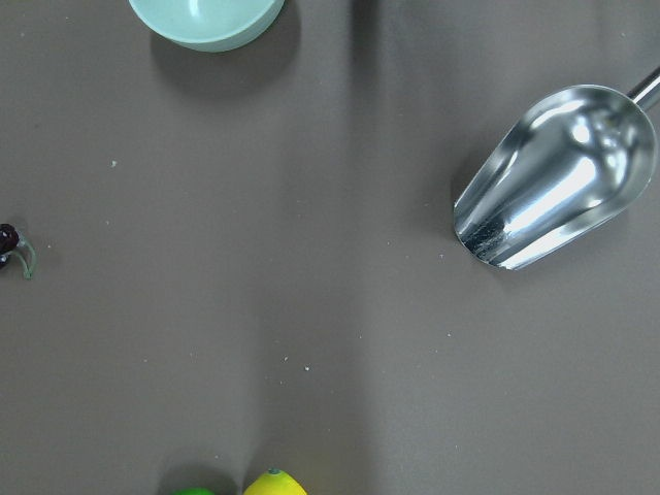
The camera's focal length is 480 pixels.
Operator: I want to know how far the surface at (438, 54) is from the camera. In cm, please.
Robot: 38.9 cm
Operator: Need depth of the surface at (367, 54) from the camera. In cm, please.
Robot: 39.7 cm
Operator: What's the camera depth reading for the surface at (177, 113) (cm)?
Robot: 41.6 cm
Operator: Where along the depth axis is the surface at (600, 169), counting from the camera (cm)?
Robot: 33.9 cm
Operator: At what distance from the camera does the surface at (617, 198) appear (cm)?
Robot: 34.1 cm
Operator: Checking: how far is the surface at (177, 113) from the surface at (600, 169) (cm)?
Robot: 34.0 cm
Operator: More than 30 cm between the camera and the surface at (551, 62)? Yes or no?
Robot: yes
